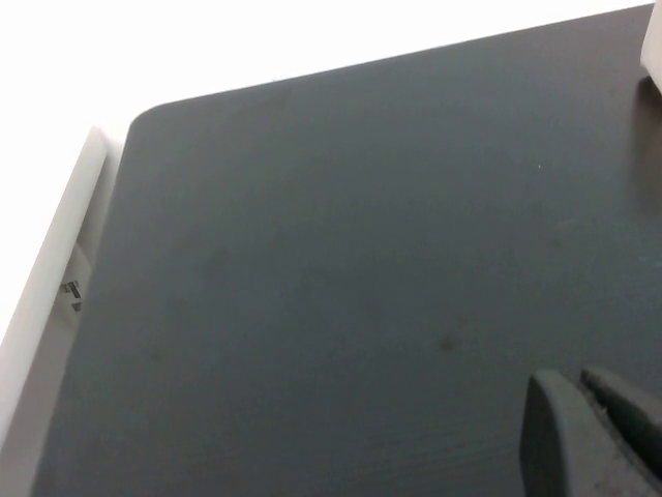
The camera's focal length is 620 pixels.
Say whether the spot at (x=491, y=396) sits closer to the lens than the spot at (x=652, y=47) does. Return a boolean.

True

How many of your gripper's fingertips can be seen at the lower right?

Two fingertips.

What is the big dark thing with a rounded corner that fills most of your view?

It is a flat, smooth, dark grey panel or surface, possibly a tabletop.

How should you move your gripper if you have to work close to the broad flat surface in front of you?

Approach slowly and touch it only lightly, so the fingertips don't scrape or scratch it.

